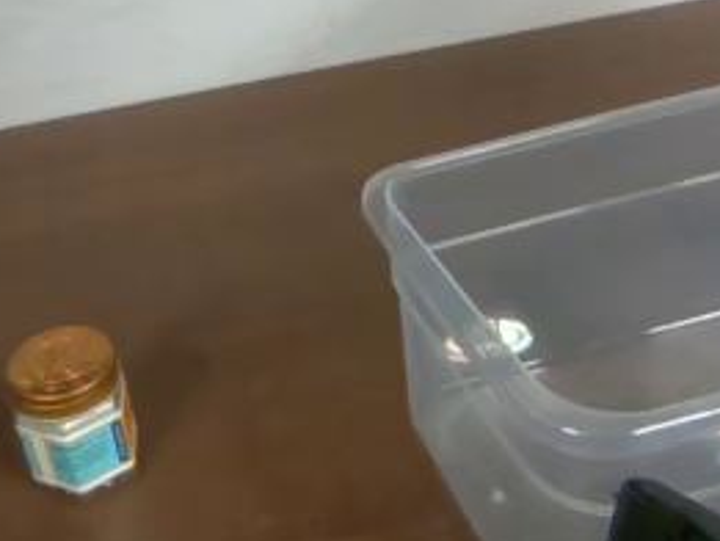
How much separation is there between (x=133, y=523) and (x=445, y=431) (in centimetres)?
11.4

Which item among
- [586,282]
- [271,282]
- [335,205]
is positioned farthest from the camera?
[335,205]

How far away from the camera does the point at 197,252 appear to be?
0.46 meters

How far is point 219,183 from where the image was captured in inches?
20.12

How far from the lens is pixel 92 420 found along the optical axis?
12.14 inches

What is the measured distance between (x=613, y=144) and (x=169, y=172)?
28.2 cm

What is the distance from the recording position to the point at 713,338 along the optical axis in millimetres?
386

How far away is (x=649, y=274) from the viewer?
0.37m

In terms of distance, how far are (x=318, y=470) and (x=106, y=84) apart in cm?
36.9

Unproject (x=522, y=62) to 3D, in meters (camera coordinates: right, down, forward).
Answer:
(0.105, -0.140, 0.622)

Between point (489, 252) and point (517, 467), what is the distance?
0.353ft

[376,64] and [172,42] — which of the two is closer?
[172,42]

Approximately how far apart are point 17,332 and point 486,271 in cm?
21.9

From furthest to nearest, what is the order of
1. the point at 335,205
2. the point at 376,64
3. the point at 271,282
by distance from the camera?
the point at 376,64
the point at 335,205
the point at 271,282

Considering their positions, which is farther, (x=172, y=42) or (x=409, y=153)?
(x=172, y=42)

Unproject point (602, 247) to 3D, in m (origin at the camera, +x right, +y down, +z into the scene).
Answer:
(0.086, -0.009, 0.351)

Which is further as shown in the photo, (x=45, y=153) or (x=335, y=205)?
(x=45, y=153)

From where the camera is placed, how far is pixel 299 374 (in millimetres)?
378

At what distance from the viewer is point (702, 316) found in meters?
0.39

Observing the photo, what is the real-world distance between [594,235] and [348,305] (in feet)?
0.38

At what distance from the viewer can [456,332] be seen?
24.9cm

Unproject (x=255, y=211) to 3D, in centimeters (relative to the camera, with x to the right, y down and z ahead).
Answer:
(-5.8, -3.2, 48.6)

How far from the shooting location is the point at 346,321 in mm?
404
